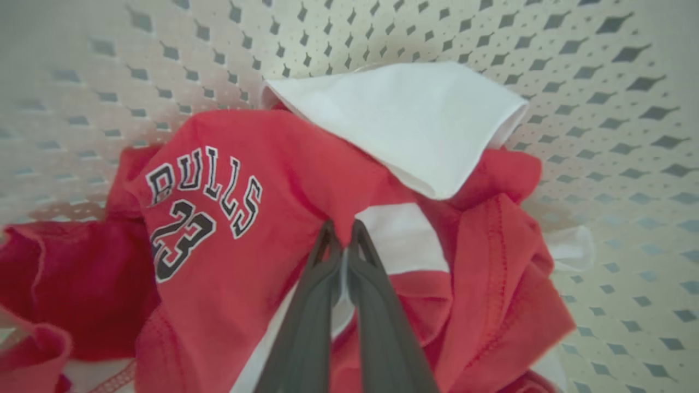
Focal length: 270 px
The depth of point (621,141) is 9 cm.
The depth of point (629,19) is 7 cm.
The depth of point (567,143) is 11 cm.
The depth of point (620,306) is 11 cm.
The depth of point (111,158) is 12 cm.
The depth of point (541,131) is 12 cm.
